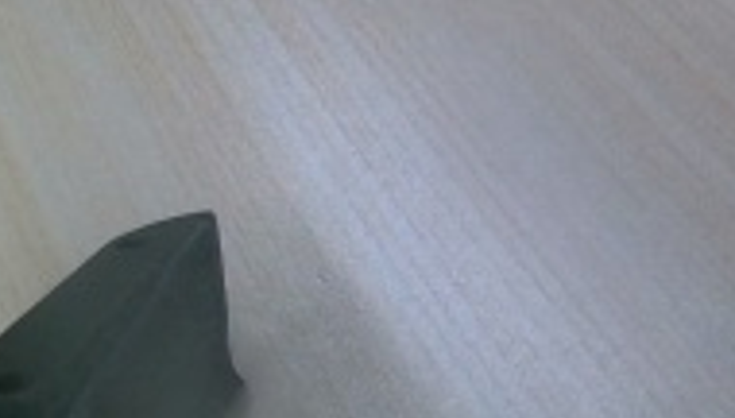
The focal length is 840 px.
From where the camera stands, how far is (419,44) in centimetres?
12.9

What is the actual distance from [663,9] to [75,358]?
0.325 feet

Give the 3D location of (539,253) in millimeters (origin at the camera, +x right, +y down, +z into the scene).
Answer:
(23, 6, 110)

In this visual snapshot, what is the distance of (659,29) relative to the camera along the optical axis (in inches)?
4.89

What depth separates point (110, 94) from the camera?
0.132 m

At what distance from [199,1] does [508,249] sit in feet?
0.214

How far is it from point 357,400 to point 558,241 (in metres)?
0.033

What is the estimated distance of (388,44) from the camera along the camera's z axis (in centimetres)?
12.9

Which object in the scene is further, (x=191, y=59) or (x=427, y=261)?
(x=191, y=59)

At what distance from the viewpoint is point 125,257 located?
0.084 metres

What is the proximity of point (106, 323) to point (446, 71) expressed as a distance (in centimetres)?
6.9

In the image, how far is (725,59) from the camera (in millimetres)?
120

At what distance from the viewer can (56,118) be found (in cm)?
13.1

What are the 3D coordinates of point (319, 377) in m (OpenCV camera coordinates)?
(-0.006, 0.021, 0.106)

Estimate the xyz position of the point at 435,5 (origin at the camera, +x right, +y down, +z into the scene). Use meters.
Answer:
(0.011, -0.032, 0.132)

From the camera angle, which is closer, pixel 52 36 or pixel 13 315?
pixel 13 315

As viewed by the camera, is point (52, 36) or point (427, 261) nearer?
point (427, 261)

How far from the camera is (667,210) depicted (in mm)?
110

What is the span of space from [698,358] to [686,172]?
0.027m

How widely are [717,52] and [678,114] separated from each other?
13 mm

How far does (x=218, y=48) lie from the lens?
13.3 centimetres
